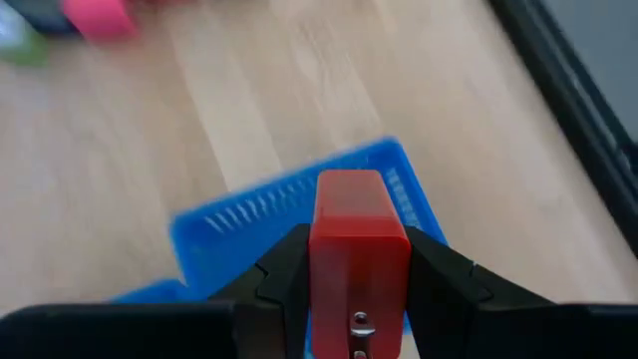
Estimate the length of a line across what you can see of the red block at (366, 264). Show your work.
Physical span ≈ 2.6 cm
Edges: (309, 264), (409, 264)
Apparent span = 409 - 309 = 100 px
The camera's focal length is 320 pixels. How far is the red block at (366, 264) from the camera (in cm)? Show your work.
Distance = focal length × physical span / apparent span = 320 × 2.6 / 100 = 8.3 cm
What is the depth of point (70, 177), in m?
0.237
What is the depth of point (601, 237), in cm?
27.0
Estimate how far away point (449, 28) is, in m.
0.303
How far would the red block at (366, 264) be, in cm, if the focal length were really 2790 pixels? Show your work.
Distance = focal length × physical span / apparent span = 2790 × 2.6 / 100 = 72.5 cm
